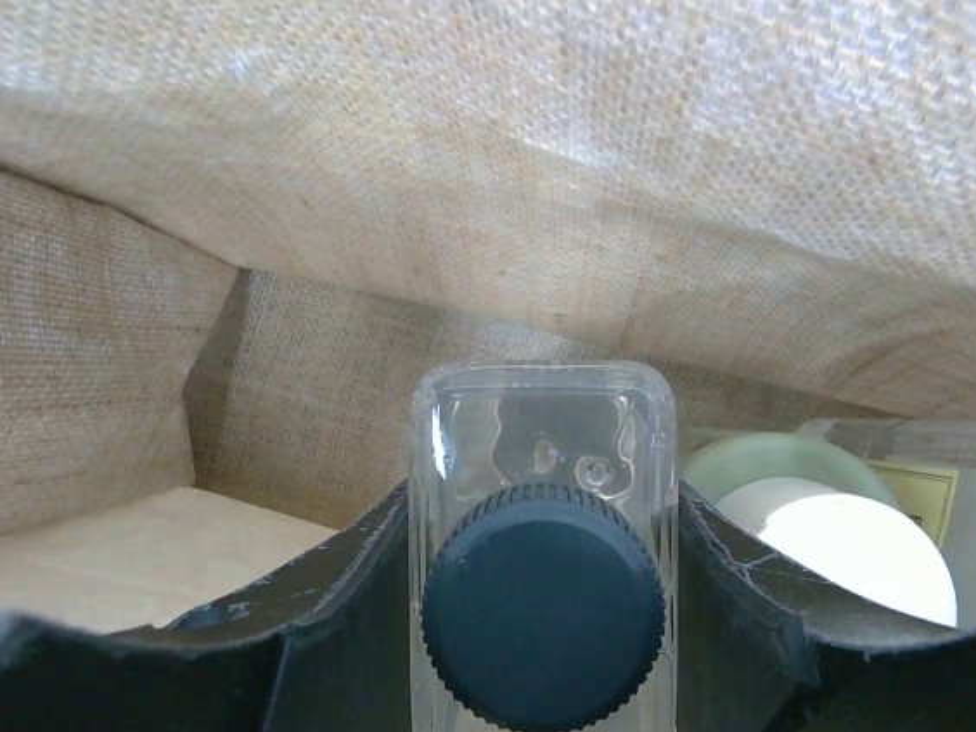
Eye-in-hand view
Q1. How far are the tips of the gripper jaws from the dark ribbed cap seen at (x=540, y=573)?
A1. 2.2 inches

Q2. What left-right shift would put the TCP in line with the pale yellow jar seen at (x=831, y=521)?
A2. 2.4 inches to the right

